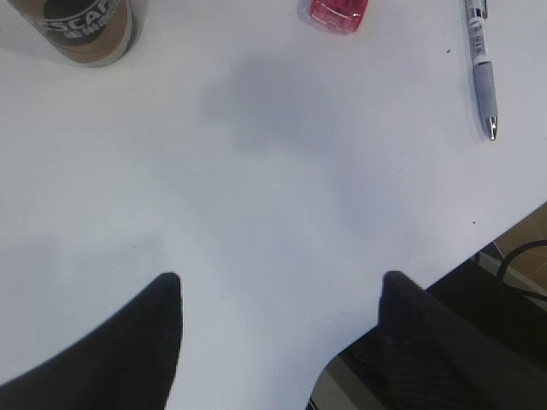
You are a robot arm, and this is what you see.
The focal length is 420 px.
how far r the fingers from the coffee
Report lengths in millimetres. 201
